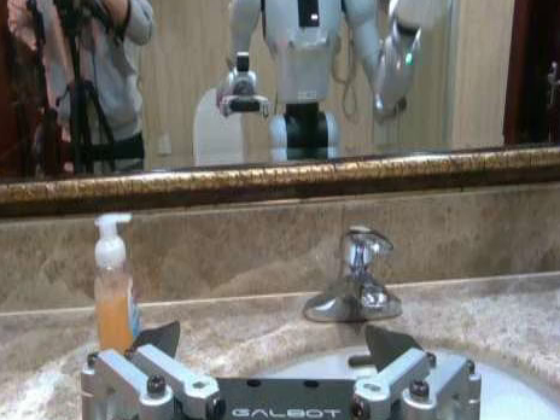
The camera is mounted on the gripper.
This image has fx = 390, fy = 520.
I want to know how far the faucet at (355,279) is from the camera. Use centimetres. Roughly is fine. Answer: Estimated at 57 cm.
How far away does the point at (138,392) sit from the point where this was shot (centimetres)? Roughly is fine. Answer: 12 cm from the camera.
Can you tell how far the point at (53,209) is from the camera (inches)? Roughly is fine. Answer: The point at (53,209) sits about 24 in away.
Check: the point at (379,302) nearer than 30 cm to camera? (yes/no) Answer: No
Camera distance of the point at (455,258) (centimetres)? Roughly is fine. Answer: It's 70 cm away.
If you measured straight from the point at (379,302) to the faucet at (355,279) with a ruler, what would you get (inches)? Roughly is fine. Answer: Just about 2 in.
